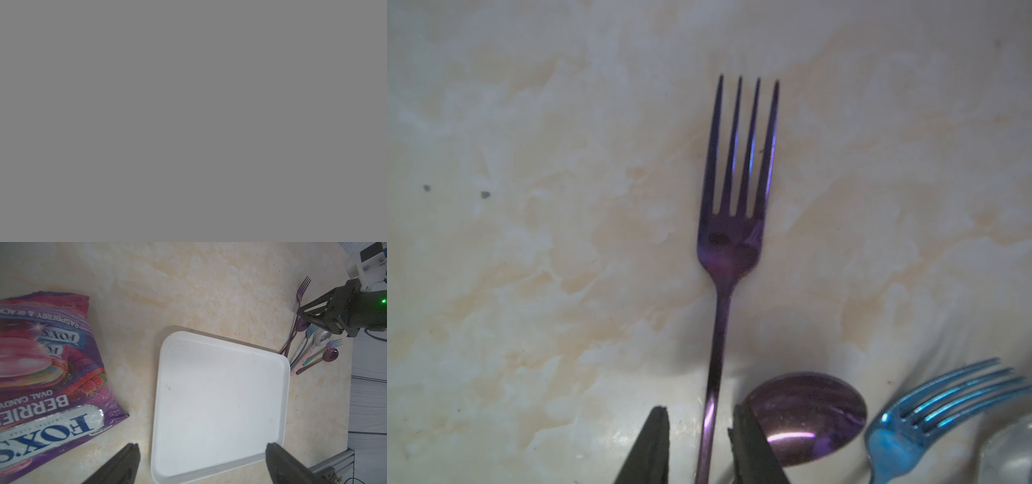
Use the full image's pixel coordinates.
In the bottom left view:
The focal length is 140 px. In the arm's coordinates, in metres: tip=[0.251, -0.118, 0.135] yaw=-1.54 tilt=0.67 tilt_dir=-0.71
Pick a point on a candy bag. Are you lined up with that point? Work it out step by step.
Candy bag: at (42, 367)
Spot straight below the gripper: (159, 406)
Error right in the picture ≈ -0.114 m
Error up in the picture ≈ 0.053 m
Picture right, in the arm's axes = (cos(yaw), sin(yaw)) = (cos(-1.54), sin(-1.54)) = (0.031, -1.000)
Picture up, in the arm's axes = (-sin(yaw), cos(yaw)) = (1.000, 0.031)
Move = error right × picture right + error up × picture up = -0.114 × (0.031, -1.000) + 0.053 × (1.000, 0.031) = (0.049, 0.116) m
Goal = tip + move = (0.251, -0.118) + (0.049, 0.116) = (0.300, -0.002) m
Distance to move = √(0.049² + 0.116²) = 0.126 m
Lined up (within 0.02 m)? 0.126 ≥ 0.02, so no
